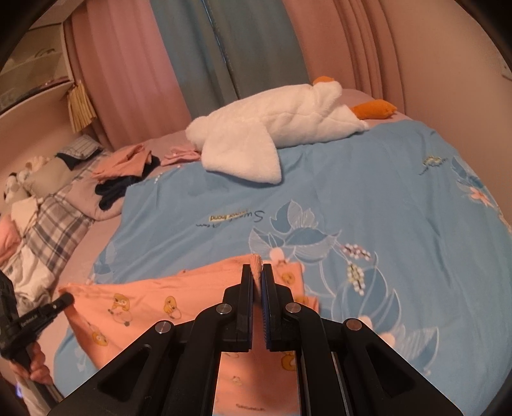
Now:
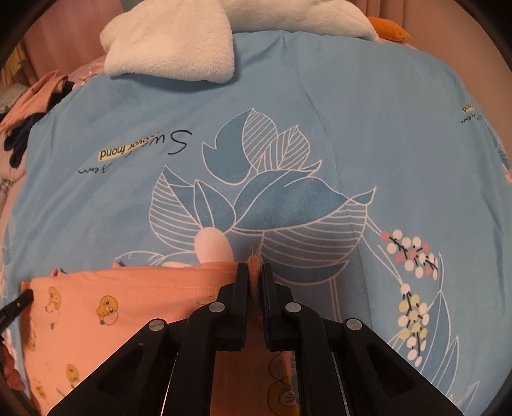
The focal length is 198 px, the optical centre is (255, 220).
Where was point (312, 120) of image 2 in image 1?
[316, 204]
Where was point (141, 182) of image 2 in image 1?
[242, 233]
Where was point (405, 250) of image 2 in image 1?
[351, 250]
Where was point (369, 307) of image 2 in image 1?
[334, 270]
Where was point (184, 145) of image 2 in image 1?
[261, 217]
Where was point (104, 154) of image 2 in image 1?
[213, 218]
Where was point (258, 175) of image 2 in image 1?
[294, 230]
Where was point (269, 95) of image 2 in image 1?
[299, 191]
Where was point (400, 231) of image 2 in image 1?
[350, 244]
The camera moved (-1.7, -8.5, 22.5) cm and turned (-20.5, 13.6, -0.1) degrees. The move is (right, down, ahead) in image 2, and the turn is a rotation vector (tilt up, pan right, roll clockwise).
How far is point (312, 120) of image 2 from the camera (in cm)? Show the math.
Same point in image 1: (316, 204)
Lens distortion: too large to triangulate
Depth ≈ 16.1 cm
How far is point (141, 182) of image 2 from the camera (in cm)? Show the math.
Same point in image 1: (242, 233)
Lens distortion: too large to triangulate
Depth ≈ 16.6 cm
